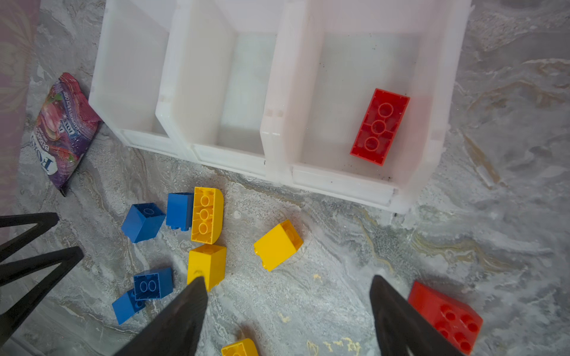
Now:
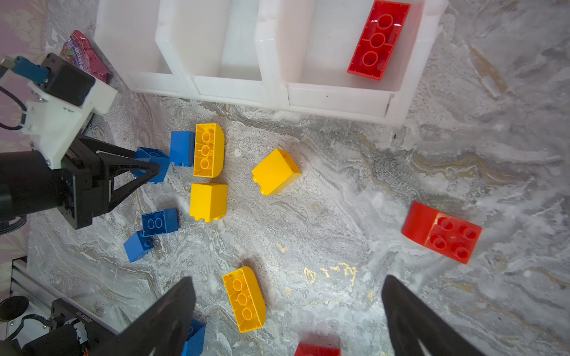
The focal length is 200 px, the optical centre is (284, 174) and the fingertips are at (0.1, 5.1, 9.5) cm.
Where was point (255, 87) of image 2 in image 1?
[259, 163]
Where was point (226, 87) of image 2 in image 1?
[228, 157]
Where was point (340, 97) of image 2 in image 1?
[344, 184]
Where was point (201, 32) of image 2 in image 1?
[202, 100]
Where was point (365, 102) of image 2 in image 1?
[369, 191]
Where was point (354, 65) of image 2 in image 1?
[357, 148]
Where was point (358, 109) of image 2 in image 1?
[362, 195]
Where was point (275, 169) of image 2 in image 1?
[277, 245]
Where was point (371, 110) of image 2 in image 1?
[374, 198]
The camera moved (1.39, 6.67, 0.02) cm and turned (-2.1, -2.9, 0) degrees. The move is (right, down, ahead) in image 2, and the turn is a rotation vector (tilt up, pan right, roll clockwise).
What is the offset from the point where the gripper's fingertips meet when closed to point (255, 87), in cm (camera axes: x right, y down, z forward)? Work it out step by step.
Same point in image 1: (259, 163)
Lens distortion: small, but non-square pixels can throw off triangulation
Estimated depth: about 20.9 cm
Right of the camera: about -3.1 cm
Down from the camera: about -8.5 cm
From the fingertips = (right, down, depth) - fingertips = (-3.1, -8.5, 20.9) - (0.1, 5.1, 9.5) = (-3.2, -13.6, 11.4) cm
Between the fingers? no
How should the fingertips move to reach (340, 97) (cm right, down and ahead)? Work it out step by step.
Same point in image 1: (344, 184)
Lens distortion: small, but non-square pixels can throw off triangulation
Estimated depth: about 17.9 cm
Right of the camera: about 4.9 cm
Down from the camera: about -6.4 cm
From the fingertips = (right, down, depth) - fingertips = (4.9, -6.4, 17.9) - (0.1, 5.1, 9.5) = (4.8, -11.5, 8.4) cm
Between the fingers? no
